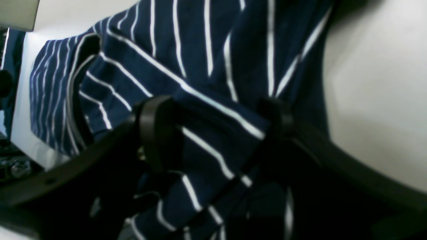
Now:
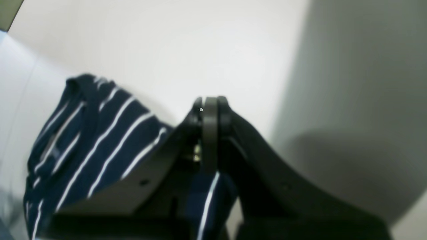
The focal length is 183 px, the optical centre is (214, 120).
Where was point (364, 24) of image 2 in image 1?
out of view
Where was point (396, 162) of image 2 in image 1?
out of view
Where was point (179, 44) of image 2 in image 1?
out of view
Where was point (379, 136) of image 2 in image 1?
out of view
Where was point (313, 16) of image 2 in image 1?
out of view
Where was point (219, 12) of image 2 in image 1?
out of view
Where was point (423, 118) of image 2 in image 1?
out of view
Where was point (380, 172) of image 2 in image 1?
out of view
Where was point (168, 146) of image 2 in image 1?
on the gripper
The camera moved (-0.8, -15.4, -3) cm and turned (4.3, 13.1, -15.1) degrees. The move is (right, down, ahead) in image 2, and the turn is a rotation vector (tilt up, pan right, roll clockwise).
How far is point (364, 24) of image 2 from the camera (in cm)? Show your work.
Match in image 1: out of view, so can't triangulate
Estimated depth ~ 15.8 cm
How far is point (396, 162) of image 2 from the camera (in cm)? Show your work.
Match in image 1: out of view, so can't triangulate
Estimated depth ~ 13.7 cm
